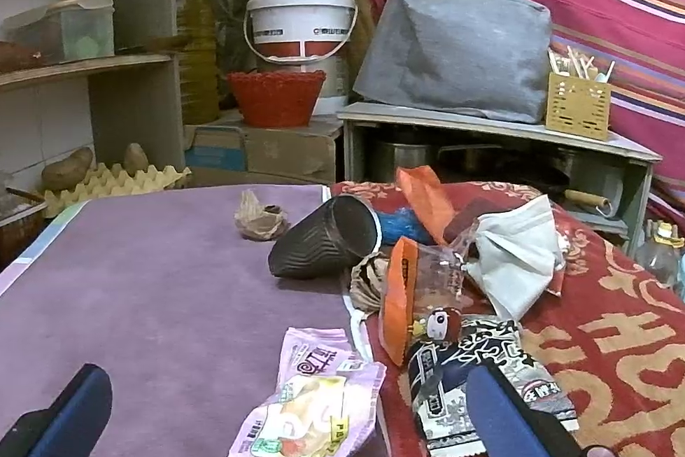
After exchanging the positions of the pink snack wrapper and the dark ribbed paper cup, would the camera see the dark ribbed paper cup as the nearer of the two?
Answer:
Yes.
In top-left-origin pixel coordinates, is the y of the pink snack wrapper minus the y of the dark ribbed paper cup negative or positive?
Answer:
Positive.
